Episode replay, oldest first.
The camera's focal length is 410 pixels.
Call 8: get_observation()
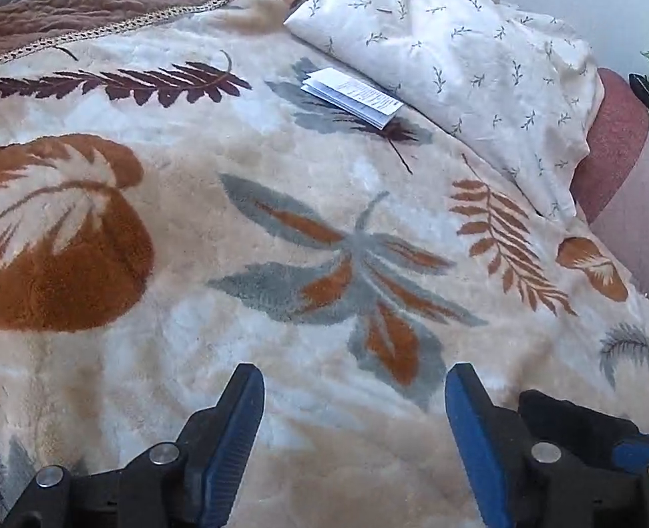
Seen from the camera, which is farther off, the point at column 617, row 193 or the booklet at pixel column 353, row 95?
the point at column 617, row 193
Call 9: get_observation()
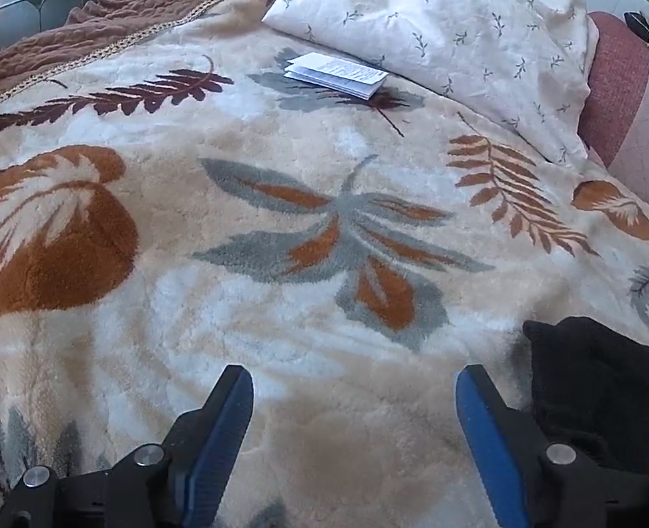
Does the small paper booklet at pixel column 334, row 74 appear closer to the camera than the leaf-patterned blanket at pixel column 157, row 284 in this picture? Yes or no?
no
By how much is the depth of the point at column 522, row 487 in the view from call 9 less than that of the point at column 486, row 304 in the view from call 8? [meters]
0.199 meters
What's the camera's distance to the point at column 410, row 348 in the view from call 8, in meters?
roughly 0.204 meters
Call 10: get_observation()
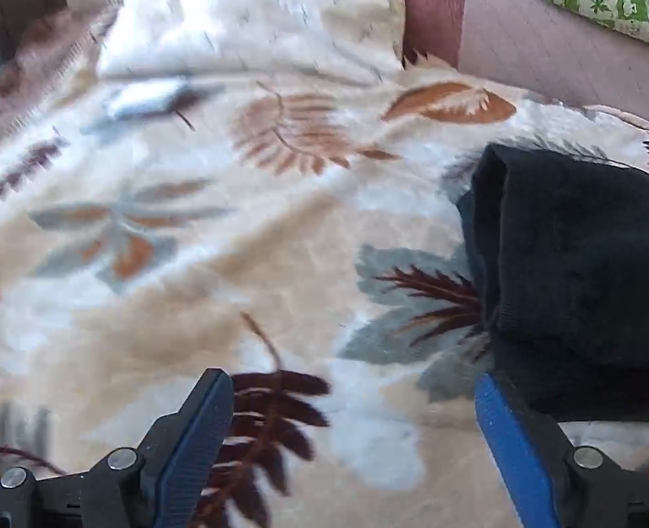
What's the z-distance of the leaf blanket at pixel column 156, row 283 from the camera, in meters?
roughly 0.224 meters
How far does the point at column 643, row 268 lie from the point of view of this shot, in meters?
roughly 0.191 meters
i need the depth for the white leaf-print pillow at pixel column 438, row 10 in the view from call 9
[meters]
roughly 0.364 meters
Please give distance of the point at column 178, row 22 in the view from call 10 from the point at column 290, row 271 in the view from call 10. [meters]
roughly 0.381 meters
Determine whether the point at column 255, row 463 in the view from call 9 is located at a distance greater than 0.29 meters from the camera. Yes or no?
no
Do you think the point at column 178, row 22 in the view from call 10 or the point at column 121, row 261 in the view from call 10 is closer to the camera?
the point at column 121, row 261 in the view from call 10
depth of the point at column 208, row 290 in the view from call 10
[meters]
roughly 0.233 meters
